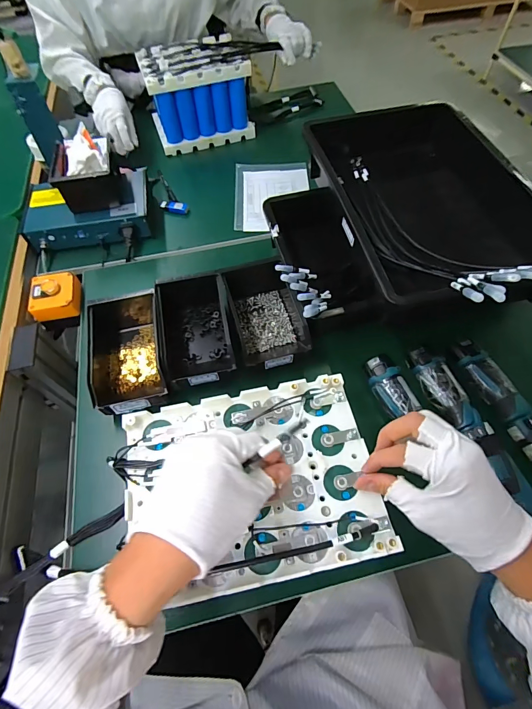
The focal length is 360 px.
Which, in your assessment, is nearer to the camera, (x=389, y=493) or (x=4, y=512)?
(x=389, y=493)

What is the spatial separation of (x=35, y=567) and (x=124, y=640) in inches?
13.59

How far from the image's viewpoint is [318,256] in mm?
682

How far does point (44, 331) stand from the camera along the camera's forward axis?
60.5 cm

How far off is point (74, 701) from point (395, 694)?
39.4 cm

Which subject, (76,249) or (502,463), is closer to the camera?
(502,463)

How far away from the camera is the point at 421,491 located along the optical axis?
0.30 meters

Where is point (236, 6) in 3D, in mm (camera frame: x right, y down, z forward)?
(-79, -922, 945)

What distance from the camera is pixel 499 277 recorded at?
1.418ft

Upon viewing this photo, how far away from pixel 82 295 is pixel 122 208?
18.7 centimetres

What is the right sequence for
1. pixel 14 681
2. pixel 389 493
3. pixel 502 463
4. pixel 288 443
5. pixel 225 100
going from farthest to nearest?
pixel 225 100
pixel 502 463
pixel 288 443
pixel 389 493
pixel 14 681

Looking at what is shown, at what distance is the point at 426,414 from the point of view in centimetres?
31.5

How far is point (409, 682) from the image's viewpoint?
415mm

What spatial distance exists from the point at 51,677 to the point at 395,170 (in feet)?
2.86

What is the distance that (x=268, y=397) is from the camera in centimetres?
38.4

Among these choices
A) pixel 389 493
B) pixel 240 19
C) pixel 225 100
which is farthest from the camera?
pixel 240 19

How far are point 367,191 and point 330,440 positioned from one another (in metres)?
0.49

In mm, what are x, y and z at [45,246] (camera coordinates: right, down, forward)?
(-422, -206, 683)

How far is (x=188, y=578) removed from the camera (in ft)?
0.75

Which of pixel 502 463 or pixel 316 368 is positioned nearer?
pixel 502 463

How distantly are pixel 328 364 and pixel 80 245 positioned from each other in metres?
0.53

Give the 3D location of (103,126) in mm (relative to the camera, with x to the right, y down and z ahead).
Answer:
(-349, -491, 767)

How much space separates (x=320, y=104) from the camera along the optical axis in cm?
97.7
